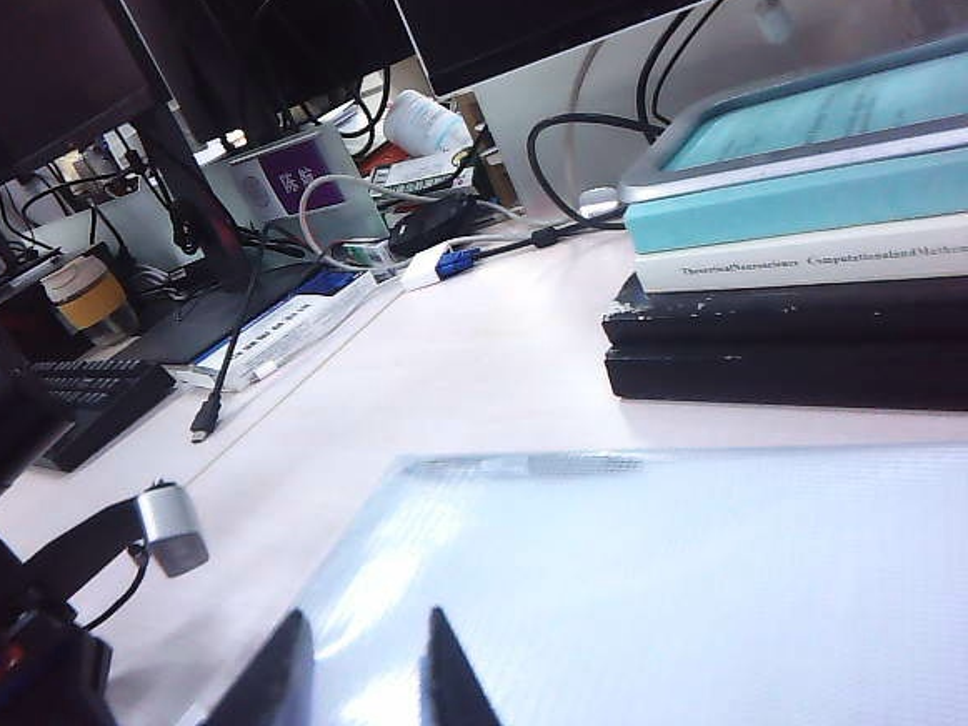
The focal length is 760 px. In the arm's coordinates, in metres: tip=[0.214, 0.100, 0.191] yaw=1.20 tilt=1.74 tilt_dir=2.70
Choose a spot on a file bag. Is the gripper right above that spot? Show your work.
File bag: at (668, 595)
Spot straight below the gripper: below the picture
Gap right in the picture: about 0.031 m
Gap up in the picture: about 0.169 m
Picture right, in the arm's axes = (cos(yaw), sin(yaw)) = (cos(1.20), sin(1.20)) = (0.362, 0.932)
Picture up, in the arm's axes = (-sin(yaw), cos(yaw)) = (-0.932, 0.362)
Move = gap right * picture right + gap up * picture up = 0.031 * (0.362, 0.932) + 0.169 * (-0.932, 0.362) = (-0.146, 0.090) m
New position = tip + move = (0.214, 0.100) + (-0.146, 0.090) = (0.068, 0.190) m
Distance to move = sqrt((-0.146)^2 + 0.090^2) = 0.172 m
Lined up (within 0.02 m)? 0.172 >= 0.02, so no
